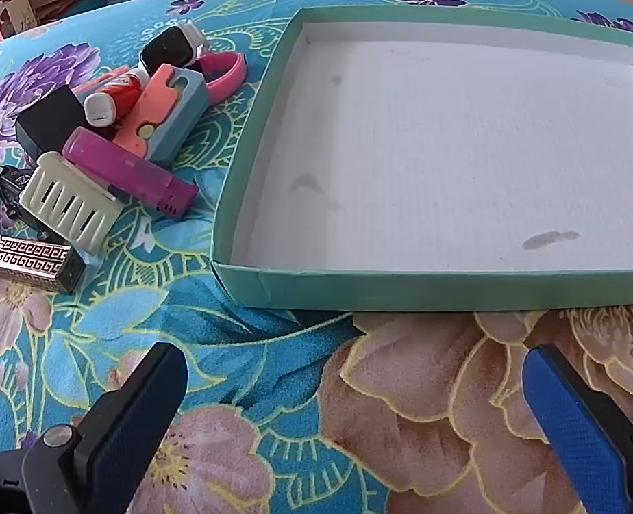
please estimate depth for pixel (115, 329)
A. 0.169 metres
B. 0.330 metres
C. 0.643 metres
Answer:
A
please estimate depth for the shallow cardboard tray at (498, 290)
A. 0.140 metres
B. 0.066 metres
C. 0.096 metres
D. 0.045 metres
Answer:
A
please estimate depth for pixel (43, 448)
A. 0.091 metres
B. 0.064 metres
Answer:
B
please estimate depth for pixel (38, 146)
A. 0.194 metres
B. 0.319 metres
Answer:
A
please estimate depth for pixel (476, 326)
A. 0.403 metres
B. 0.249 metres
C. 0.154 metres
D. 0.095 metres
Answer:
C
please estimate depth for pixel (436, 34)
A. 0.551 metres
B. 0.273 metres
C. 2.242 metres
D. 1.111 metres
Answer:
B
